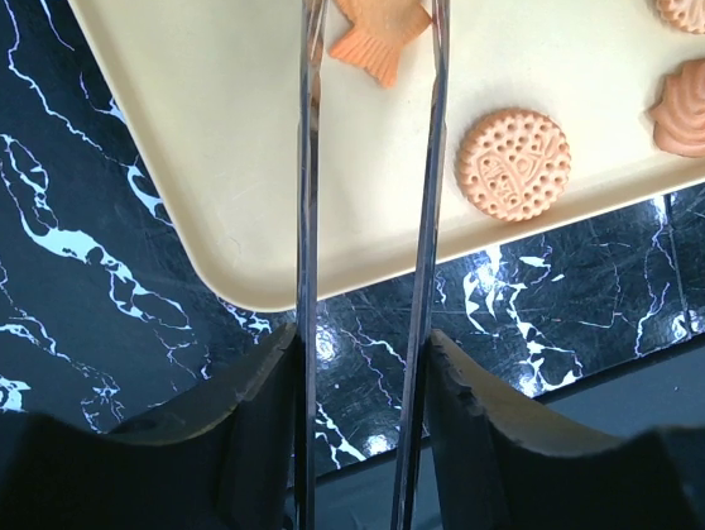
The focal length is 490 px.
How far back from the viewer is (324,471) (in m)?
0.282

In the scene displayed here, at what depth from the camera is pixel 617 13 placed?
0.656ft

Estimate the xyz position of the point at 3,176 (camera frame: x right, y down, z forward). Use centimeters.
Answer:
(-15.4, -3.9, 22.1)

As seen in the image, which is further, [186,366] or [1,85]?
[186,366]

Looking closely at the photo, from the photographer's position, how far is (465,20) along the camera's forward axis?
0.200 metres

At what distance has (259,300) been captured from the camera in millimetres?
234

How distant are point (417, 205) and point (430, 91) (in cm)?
4.9

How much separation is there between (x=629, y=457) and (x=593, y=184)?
0.212 meters

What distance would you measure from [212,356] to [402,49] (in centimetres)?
17.1

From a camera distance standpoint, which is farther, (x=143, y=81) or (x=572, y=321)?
(x=572, y=321)

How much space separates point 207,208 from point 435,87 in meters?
0.113

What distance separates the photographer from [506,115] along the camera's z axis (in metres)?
0.204

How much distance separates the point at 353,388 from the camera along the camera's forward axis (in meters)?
0.263

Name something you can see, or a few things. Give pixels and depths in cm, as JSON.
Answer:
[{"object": "round dotted cookie", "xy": [512, 163], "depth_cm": 20.9}, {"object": "orange fish-shaped cookie", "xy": [374, 25], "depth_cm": 19.4}, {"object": "tray", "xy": [191, 120], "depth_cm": 21.2}]

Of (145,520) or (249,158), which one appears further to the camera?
(249,158)

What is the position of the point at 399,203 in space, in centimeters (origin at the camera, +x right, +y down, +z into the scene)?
(2.2, -2.8, 22.6)

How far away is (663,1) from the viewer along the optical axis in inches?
7.49

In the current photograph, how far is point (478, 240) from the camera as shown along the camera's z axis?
22.5 centimetres
